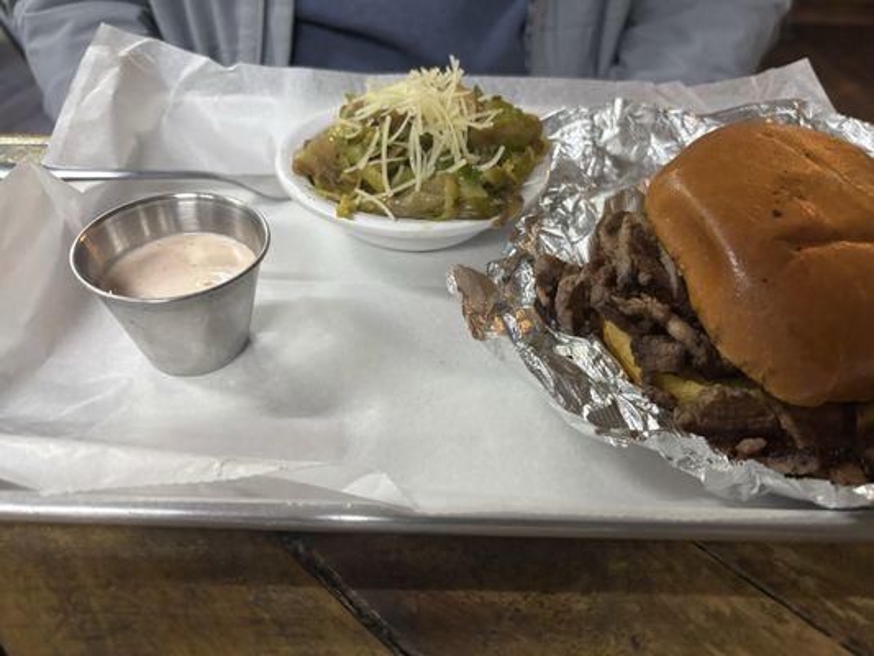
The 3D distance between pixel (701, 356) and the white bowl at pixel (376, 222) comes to 13 cm.
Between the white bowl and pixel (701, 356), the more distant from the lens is the white bowl.
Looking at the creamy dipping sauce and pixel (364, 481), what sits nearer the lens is pixel (364, 481).
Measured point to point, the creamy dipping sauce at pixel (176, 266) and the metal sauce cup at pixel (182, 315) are 3 cm apart.
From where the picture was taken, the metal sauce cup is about 36 cm away.
